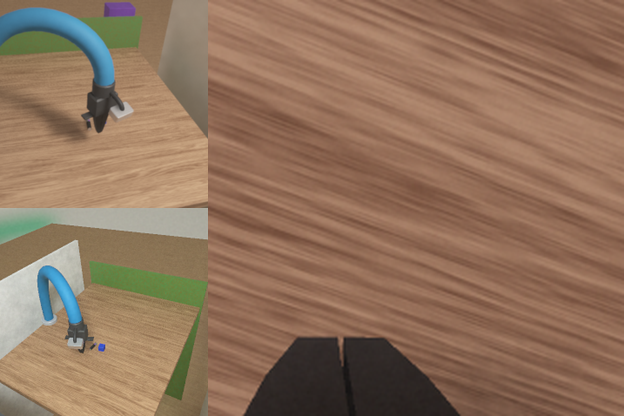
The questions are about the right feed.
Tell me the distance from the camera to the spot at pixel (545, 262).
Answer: 19.9cm
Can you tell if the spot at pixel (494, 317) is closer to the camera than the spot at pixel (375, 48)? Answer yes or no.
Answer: No
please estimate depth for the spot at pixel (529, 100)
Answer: 18.3cm
